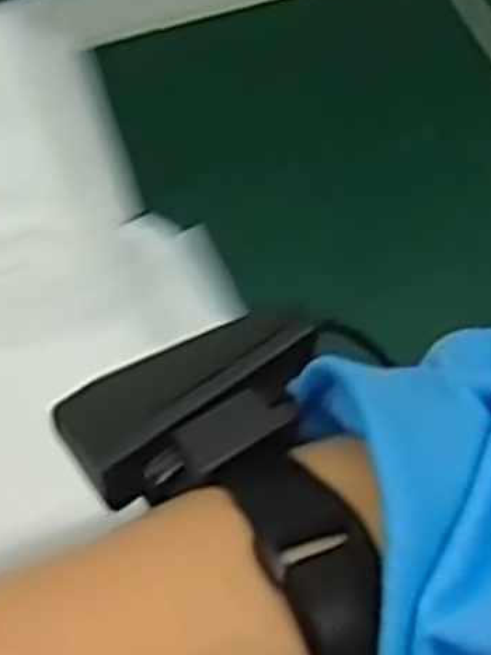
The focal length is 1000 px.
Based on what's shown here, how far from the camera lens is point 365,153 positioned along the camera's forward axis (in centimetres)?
53.8

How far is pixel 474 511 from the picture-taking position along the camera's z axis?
0.217 m

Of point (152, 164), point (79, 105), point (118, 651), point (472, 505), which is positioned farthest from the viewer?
point (152, 164)

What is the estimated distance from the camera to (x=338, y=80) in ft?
1.767

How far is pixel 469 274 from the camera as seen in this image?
20.32 inches

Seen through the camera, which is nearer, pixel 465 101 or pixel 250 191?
pixel 465 101

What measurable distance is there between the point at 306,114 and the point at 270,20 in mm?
55

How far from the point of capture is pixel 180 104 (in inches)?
22.50

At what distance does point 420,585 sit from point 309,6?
0.400 meters

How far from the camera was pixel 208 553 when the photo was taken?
0.703 ft

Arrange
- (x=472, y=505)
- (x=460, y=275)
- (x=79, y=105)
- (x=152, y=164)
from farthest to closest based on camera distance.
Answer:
(x=152, y=164), (x=460, y=275), (x=79, y=105), (x=472, y=505)

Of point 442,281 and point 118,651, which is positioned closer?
point 118,651

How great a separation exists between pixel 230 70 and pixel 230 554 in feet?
1.294

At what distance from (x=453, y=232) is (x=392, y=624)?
1.116 feet

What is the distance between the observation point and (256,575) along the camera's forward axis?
0.704 feet

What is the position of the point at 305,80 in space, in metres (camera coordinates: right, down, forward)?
(0.032, -0.133, 0.547)

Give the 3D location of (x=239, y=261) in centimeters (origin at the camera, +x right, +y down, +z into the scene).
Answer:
(-0.4, -3.7, 57.0)

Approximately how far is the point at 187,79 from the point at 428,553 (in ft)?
1.342

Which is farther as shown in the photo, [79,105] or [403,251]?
[403,251]

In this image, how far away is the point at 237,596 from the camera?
20.9 centimetres

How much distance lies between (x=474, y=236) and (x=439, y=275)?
27 millimetres

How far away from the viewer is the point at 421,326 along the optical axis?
0.530 metres

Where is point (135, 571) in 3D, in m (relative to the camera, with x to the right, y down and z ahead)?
(-0.023, 0.050, 0.205)
